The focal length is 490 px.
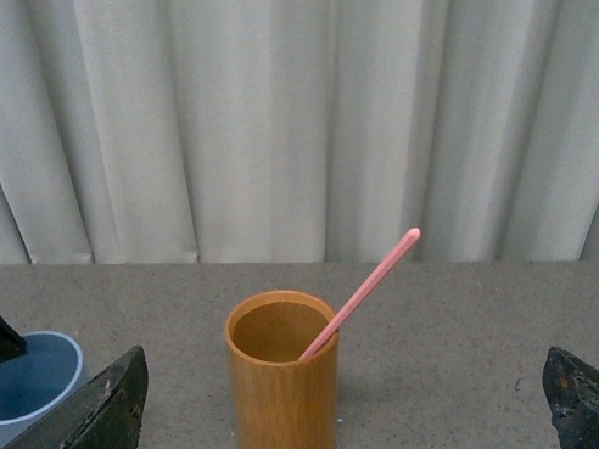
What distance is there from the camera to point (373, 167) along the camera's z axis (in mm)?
620

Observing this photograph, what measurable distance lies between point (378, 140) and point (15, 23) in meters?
0.41

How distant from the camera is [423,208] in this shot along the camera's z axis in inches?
27.25

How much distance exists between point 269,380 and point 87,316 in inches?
12.95

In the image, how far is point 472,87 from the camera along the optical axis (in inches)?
23.40

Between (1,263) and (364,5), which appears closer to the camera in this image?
(364,5)

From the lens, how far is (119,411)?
0.274 ft

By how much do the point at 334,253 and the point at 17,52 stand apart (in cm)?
44.6

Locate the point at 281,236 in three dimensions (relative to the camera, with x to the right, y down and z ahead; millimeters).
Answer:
(-23, 17, 636)

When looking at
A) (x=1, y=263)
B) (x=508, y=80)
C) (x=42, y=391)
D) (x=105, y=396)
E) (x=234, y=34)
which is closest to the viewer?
(x=105, y=396)

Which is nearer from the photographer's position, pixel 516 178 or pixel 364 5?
pixel 364 5

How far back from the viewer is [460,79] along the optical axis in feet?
1.97

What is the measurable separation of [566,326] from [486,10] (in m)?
0.37

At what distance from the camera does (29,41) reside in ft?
1.71

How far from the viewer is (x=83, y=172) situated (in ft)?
2.00

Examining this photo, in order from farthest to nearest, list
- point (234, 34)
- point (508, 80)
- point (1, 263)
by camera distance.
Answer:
1. point (1, 263)
2. point (508, 80)
3. point (234, 34)

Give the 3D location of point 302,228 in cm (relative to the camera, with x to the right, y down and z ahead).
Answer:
(0.4, 0.5, 63.5)

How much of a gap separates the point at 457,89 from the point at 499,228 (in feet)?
0.67

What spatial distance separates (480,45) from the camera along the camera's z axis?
0.57m

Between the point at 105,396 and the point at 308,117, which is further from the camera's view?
the point at 308,117

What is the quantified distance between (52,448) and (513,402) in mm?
461

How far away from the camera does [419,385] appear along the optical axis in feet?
1.51

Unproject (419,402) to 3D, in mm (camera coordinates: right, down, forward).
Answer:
(111, 165, 441)
